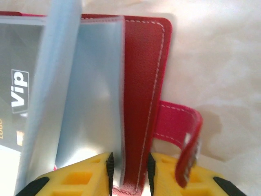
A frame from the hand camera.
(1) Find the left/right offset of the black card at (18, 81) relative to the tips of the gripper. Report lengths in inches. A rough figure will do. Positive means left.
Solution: 3
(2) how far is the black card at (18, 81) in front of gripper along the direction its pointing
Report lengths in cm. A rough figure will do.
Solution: 3
